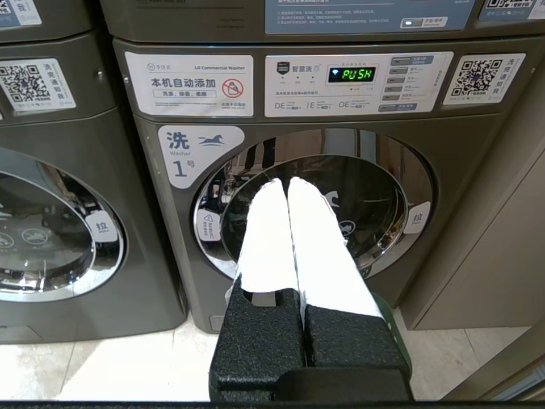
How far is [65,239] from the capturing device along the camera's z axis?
2.743 ft

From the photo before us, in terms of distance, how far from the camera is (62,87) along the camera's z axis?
566 millimetres

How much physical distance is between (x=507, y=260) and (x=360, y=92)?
0.711 metres

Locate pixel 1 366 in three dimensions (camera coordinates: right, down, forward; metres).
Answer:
(-0.869, 0.520, 1.137)

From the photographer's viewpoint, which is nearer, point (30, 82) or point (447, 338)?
point (30, 82)

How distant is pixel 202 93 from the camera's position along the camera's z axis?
0.570m

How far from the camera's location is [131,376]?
1137mm

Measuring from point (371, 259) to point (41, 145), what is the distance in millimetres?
763

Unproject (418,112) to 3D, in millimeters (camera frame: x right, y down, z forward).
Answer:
(242, -153, 625)

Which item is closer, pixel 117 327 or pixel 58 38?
pixel 58 38

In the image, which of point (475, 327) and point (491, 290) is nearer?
point (491, 290)

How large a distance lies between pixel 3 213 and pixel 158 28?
553 millimetres

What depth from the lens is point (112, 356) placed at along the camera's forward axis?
3.845ft

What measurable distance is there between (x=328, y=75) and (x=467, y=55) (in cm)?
20.6

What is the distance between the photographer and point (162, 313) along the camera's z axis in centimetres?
114.0

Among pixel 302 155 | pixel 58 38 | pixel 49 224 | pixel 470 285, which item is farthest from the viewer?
pixel 470 285

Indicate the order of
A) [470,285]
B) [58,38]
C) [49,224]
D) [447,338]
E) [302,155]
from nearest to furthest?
1. [58,38]
2. [302,155]
3. [49,224]
4. [470,285]
5. [447,338]

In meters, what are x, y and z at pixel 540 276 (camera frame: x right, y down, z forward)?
(0.757, 0.204, 1.072)

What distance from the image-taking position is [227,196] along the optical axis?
0.746 metres

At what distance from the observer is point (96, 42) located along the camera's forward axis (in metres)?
0.552

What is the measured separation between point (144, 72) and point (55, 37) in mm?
130

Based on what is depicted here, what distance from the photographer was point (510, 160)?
0.766 meters

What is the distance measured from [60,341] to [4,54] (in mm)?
988
